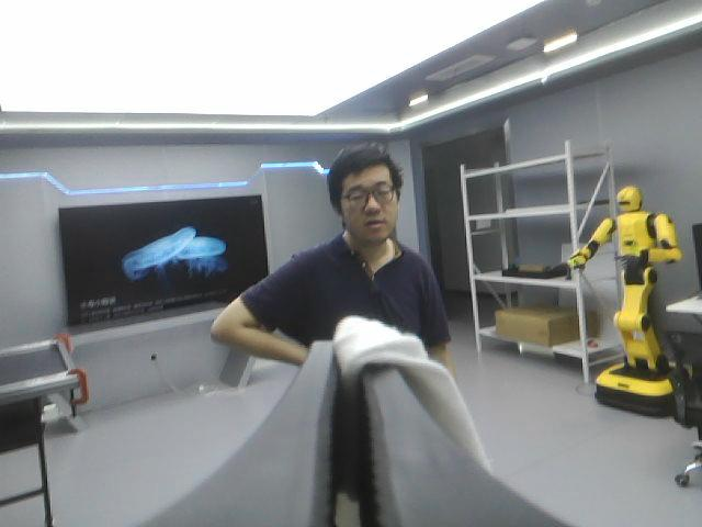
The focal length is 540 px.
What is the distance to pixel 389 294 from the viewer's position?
1295mm

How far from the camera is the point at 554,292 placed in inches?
199.80

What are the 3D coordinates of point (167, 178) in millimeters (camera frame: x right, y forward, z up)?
(-1430, 4339, 464)

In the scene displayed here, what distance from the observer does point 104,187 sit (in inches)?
162.14

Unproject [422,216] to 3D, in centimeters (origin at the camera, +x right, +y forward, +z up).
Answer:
(80.6, 573.3, 20.9)

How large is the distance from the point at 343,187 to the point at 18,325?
3.470 m

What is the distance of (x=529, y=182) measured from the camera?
5.031 metres

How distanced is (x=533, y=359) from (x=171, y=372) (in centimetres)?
293.1

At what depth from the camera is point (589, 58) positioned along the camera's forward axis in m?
3.767

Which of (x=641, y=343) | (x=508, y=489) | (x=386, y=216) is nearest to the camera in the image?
(x=508, y=489)

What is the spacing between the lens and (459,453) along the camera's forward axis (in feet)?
0.247

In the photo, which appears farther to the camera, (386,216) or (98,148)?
(98,148)

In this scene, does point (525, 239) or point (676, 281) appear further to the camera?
point (525, 239)

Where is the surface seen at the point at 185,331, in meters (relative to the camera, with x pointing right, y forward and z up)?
(-1.284, 4.349, -0.756)

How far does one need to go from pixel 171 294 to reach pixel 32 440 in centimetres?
198.9

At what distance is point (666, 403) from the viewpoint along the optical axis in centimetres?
317.0

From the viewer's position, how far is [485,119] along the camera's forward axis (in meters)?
5.406

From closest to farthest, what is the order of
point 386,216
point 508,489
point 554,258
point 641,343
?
point 508,489
point 386,216
point 641,343
point 554,258

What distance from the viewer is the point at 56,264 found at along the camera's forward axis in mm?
3930

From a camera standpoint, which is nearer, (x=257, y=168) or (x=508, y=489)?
(x=508, y=489)

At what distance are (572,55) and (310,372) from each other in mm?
4301

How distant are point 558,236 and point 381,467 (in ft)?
17.379

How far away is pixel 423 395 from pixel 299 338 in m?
1.321
